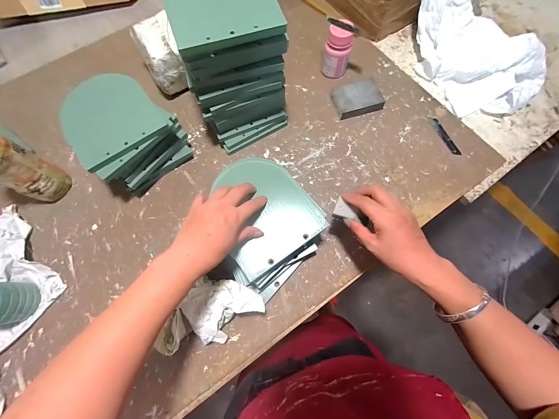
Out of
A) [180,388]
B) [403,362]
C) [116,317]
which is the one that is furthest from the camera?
[403,362]

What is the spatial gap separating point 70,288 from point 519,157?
3.063 ft

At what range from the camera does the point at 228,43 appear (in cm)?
31.6

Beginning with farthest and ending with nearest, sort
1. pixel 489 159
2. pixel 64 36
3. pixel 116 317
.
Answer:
pixel 64 36, pixel 489 159, pixel 116 317

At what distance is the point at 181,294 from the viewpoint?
9.75 inches

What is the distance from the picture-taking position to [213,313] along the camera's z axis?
366 millimetres

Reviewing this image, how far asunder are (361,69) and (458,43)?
226 millimetres

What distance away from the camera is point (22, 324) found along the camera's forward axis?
413 millimetres

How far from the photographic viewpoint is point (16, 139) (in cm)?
49.7

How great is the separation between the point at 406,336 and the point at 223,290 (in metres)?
1.197

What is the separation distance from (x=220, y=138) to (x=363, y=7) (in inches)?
19.34

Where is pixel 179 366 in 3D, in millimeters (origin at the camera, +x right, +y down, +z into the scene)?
(-164, 258, 388)

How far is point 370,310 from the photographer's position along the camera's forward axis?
1.269m

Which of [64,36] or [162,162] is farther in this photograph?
[64,36]

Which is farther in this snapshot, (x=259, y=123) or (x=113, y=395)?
(x=259, y=123)

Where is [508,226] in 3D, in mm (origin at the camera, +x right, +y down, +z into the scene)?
(1253, 95, 1294)

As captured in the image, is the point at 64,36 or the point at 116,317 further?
the point at 64,36

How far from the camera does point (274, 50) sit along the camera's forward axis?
1.147ft

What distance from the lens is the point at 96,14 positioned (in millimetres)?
635

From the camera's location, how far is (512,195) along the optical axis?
1.325m

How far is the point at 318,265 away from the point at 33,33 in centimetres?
90.0

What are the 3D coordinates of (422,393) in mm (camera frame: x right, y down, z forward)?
(123, 158, 203)

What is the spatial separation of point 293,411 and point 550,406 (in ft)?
0.846
